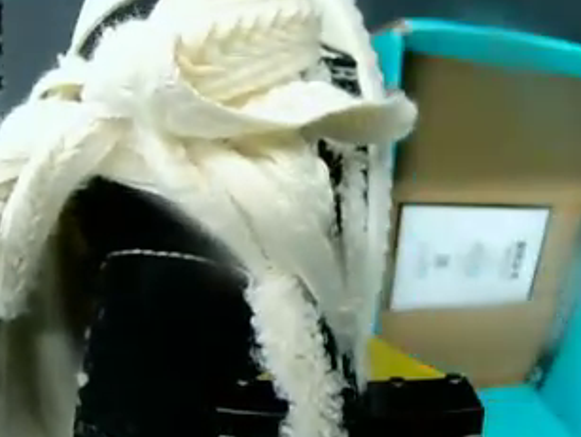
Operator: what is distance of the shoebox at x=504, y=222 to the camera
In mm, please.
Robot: About 357 millimeters
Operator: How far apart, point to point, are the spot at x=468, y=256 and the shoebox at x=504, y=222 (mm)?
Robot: About 50 millimeters
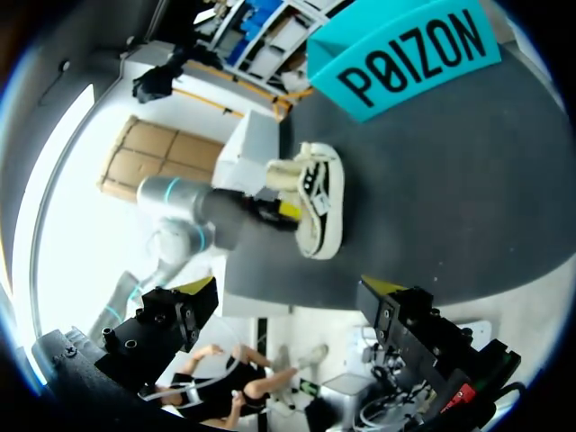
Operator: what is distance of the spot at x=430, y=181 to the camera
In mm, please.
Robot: About 223 millimeters
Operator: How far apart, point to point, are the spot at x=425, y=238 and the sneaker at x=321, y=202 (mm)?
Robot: About 190 millimeters
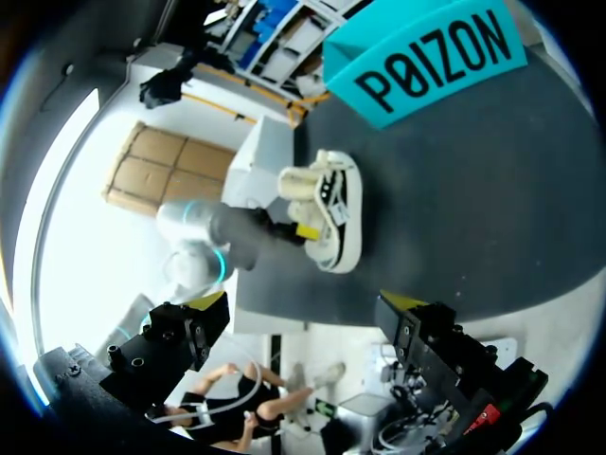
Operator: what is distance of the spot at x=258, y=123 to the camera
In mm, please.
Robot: About 695 millimeters
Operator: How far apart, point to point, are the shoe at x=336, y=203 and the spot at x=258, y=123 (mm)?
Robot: About 547 millimeters
